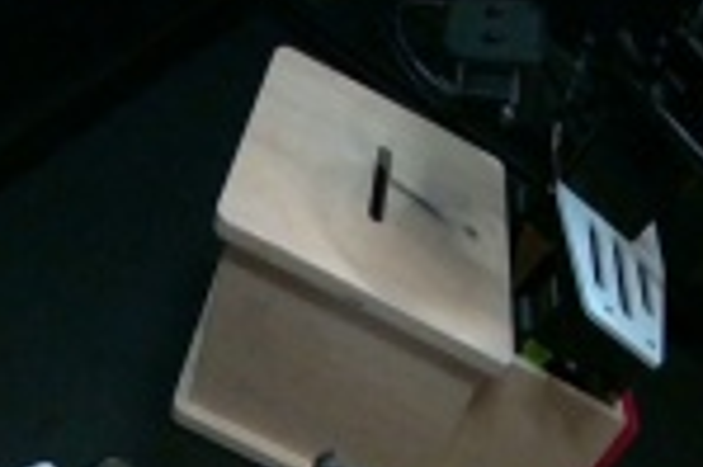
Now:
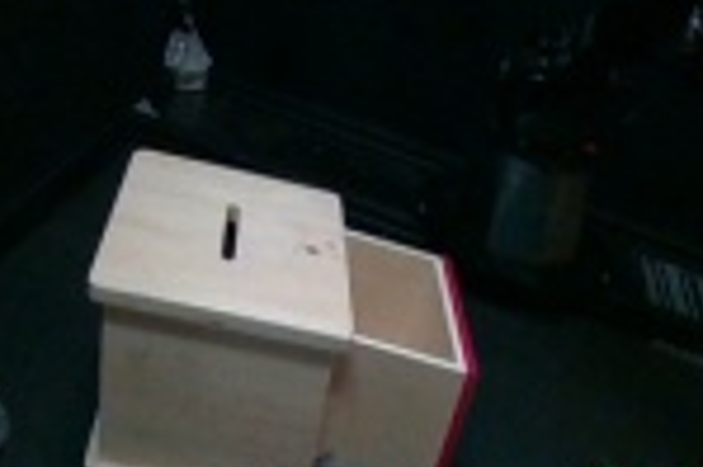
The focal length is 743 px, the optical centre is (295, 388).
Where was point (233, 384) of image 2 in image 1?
[358, 369]
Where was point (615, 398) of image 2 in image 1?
out of view
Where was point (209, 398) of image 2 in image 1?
[327, 375]
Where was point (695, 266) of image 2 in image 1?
out of view
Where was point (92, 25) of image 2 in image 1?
out of view
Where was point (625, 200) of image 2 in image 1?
out of view
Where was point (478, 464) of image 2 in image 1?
out of view
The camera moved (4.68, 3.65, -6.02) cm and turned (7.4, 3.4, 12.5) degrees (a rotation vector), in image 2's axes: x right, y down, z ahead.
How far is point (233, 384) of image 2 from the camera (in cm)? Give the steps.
Match in image 1: (358, 369)
Lens distortion: small
Corrected for the turn = (358, 369) rotated by (-7.4, -3.4, -12.5) degrees = (319, 456)
Disparity in x = 319 − 233 = 86 px
Pixels from centre = 319 − 295 = 24 px
Depth = (focal length × move right − pixels from centre × move ahead) ÷ disparity = (743 × 4.68 − 24 × (-6.02)) ÷ 86 = (3477.24 − (-144.48)) ÷ 86 = 3621.72 ÷ 86 = 42.1 cm
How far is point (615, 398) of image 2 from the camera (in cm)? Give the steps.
Match in image 1: out of view, so can't triangulate
Estimated depth ≈ 62.0 cm
